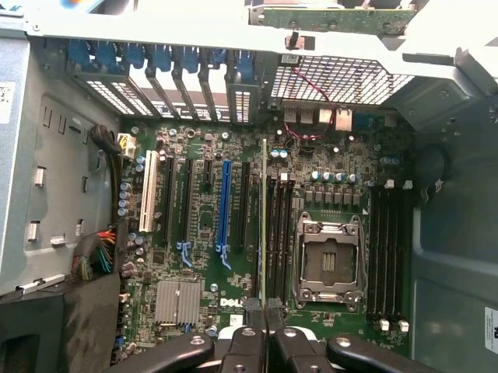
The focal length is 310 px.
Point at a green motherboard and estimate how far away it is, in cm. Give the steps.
Location: (184, 287)
Opposite edges: (129, 232), (383, 234)
Size in the image = sqrt((383 - 129)**2 + (234 - 232)**2) = 254 px
True size ~ 27.6 cm
Distance from the camera = focal length * true size / size in the image = 310 * 27.6 / 254 = 33.7 cm
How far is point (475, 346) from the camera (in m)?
0.239
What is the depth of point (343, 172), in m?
0.341
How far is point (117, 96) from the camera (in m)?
0.279
